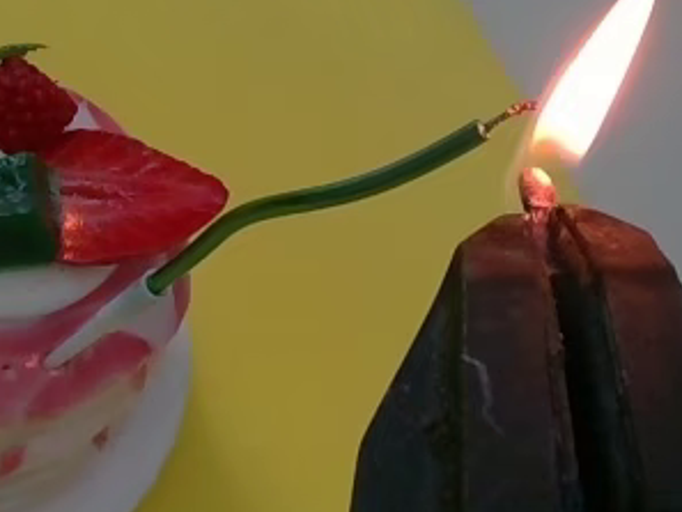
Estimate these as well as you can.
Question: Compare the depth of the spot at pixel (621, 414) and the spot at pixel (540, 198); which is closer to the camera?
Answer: the spot at pixel (621, 414)

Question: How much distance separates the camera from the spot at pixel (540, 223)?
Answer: 4 inches

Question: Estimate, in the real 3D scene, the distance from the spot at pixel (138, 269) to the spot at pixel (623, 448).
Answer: 5 inches

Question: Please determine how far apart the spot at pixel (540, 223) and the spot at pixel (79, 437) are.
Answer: 5 inches

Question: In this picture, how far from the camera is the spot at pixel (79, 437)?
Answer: 7 inches

